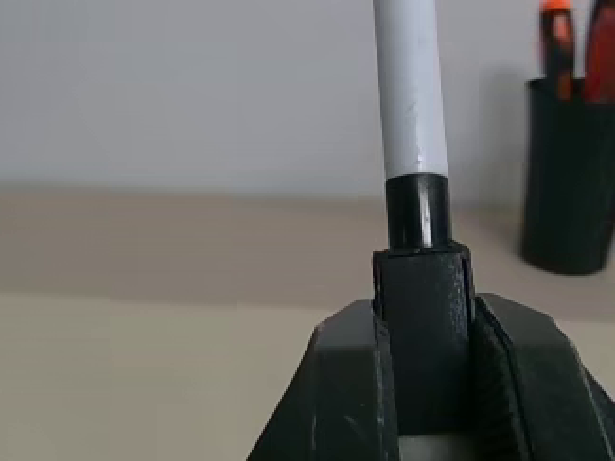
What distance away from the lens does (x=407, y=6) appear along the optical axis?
0.10 m

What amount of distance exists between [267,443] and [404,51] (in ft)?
0.19

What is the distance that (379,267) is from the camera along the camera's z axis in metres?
0.09

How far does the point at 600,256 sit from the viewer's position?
1.648 ft

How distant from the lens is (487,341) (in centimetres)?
8.2

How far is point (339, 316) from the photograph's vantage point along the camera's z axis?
0.09 metres

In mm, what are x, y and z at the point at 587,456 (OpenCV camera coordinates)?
(25, 20, 64)

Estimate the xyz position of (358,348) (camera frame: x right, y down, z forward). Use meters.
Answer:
(0.006, 0.013, 0.080)

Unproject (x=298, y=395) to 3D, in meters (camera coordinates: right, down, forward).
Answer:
(-0.001, 0.016, 0.074)

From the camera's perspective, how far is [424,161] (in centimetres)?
9.8

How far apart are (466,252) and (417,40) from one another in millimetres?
30

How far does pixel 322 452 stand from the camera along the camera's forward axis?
66 mm

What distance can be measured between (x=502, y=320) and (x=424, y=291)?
0.41 inches

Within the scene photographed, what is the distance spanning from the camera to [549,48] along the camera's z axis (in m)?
0.47

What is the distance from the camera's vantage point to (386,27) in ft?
0.34
